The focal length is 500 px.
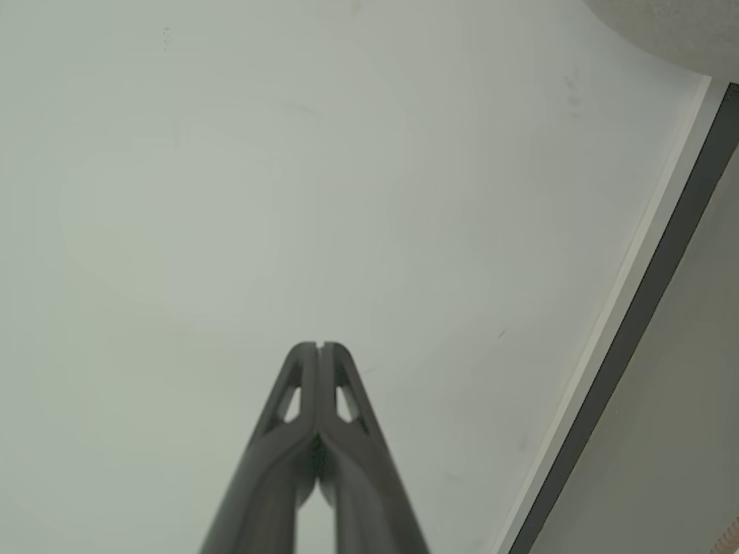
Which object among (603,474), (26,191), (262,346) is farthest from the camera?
(603,474)

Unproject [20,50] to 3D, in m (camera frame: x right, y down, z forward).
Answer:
(-0.324, -0.213, 0.443)

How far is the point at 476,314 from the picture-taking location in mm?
639

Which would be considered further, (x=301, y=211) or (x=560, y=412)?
(x=560, y=412)

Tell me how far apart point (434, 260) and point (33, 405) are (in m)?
0.555

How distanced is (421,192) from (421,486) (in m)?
0.471

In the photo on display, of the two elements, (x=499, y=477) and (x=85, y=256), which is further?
(x=499, y=477)

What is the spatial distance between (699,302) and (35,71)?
0.760 meters

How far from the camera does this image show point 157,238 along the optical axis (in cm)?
53.7

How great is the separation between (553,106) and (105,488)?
2.553 feet

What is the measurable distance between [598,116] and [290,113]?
32.4cm

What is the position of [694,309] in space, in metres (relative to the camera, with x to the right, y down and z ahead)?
(0.389, 0.040, 0.618)

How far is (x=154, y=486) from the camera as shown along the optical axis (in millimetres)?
693

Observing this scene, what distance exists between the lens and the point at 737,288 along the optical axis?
0.568m

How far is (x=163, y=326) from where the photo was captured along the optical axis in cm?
58.3

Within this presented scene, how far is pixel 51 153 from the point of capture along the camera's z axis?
483mm

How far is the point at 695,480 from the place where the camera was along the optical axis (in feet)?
1.905

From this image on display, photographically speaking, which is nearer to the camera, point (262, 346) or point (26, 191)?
point (26, 191)

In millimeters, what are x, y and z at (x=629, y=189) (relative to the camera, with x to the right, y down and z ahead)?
(293, -98, 597)

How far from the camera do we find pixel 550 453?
0.760 m

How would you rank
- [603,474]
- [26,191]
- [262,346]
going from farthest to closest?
[603,474] → [262,346] → [26,191]

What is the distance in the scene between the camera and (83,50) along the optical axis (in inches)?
17.80

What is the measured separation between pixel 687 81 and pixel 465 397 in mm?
445
